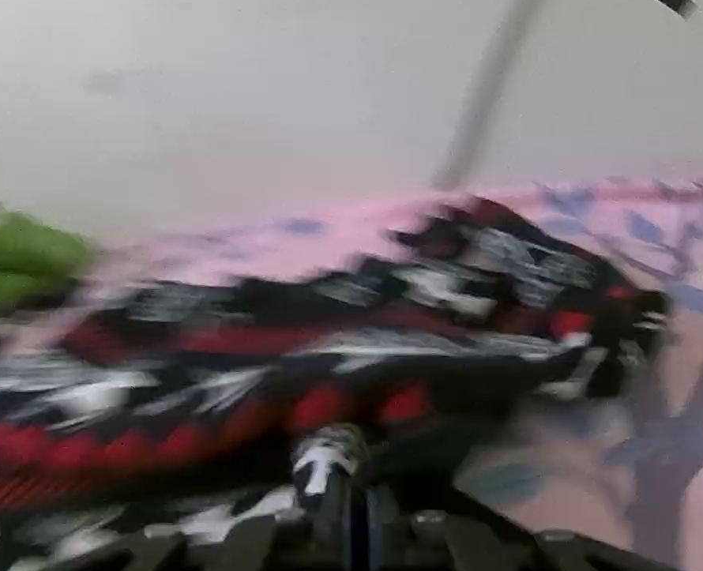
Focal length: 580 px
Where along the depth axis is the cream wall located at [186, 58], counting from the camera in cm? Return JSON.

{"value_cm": 55.8}

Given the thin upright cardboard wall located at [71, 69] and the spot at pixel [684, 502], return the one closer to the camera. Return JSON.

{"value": null}

